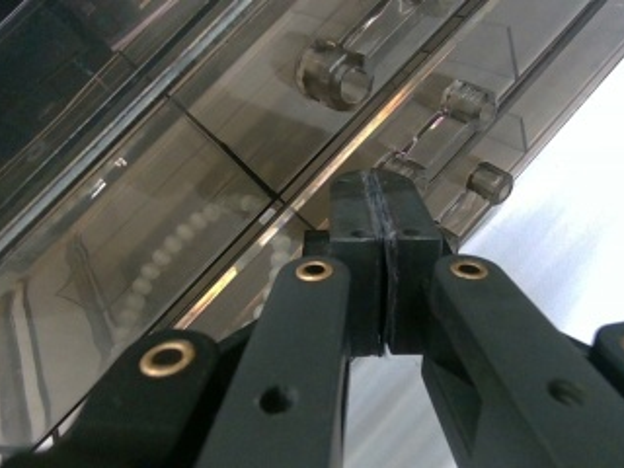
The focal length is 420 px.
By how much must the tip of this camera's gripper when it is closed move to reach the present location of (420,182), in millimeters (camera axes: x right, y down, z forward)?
(16, -10, 7)

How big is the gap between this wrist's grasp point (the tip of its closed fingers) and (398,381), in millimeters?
58

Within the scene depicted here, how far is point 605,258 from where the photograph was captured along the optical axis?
118mm

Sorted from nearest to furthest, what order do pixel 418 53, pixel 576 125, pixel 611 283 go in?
pixel 418 53 → pixel 611 283 → pixel 576 125

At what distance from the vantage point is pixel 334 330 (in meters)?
0.063

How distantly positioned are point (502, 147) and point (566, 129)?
0.115 ft

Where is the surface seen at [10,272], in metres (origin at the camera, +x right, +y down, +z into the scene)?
(-0.047, 0.006, 0.070)

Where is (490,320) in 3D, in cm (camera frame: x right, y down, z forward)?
(2.7, 1.3, 6.2)

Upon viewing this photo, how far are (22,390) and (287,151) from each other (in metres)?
0.066

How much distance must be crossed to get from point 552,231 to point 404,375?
6.6 centimetres

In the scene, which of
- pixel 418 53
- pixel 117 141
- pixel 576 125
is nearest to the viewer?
pixel 117 141

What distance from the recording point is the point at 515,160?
13.8cm

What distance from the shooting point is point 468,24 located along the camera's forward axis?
0.314 ft

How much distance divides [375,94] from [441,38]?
0.069 ft

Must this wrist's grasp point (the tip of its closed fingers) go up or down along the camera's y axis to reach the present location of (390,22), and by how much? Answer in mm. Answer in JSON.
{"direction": "up", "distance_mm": 36}

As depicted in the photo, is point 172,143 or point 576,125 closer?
point 172,143

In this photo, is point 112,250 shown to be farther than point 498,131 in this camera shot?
No

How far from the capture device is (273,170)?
0.283 ft

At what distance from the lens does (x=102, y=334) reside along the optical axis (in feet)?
0.276

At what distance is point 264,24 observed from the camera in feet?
0.230

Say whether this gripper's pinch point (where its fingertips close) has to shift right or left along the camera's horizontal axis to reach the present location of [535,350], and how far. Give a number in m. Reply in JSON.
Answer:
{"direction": "right", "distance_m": 0.017}

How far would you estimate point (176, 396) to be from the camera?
0.056 metres

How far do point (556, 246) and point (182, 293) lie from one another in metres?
0.110

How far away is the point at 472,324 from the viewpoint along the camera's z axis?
61 millimetres

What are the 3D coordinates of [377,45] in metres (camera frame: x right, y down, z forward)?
(0.013, -0.036, 0.080)
